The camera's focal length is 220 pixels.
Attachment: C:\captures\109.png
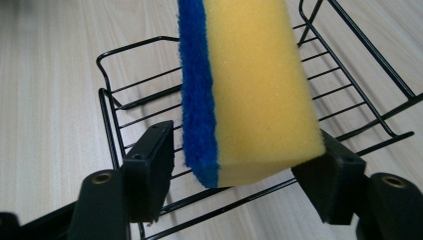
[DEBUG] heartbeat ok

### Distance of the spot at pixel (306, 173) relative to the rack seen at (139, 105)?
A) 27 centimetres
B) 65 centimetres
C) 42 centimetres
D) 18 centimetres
D)

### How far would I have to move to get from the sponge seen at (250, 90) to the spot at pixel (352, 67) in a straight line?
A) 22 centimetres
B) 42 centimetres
A)

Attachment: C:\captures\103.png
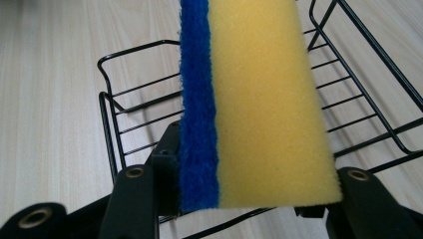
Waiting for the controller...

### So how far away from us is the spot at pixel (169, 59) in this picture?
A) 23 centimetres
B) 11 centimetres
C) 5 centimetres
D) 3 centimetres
A)

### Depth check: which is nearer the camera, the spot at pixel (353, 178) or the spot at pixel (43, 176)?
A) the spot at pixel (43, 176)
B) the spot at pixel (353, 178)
B)

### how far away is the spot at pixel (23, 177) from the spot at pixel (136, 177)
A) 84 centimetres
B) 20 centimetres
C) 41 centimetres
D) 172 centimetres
B)

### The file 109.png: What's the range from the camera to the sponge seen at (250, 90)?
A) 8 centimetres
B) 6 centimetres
B)

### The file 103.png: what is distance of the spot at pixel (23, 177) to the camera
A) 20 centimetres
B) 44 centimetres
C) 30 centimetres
A)

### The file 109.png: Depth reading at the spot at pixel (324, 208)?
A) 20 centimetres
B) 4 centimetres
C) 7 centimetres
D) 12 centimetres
C)

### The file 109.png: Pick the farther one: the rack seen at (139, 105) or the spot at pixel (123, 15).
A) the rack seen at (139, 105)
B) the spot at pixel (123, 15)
B)

